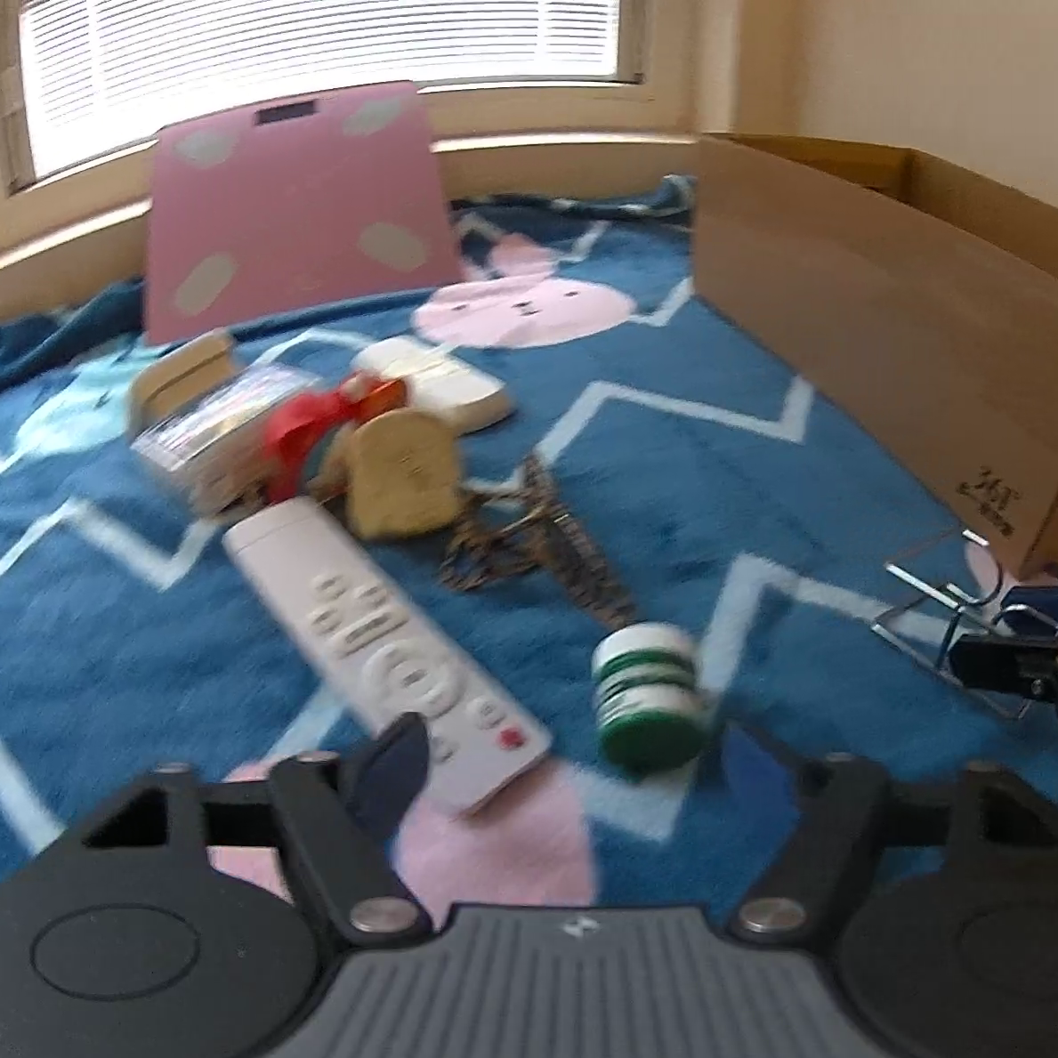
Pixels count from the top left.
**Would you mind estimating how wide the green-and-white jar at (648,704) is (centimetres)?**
3.1 cm.

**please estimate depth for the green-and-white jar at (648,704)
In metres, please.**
0.174 m.

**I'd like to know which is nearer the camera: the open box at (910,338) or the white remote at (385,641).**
The white remote.

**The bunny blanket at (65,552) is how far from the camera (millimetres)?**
248 mm.

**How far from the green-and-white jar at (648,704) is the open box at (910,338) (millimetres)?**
226 mm.

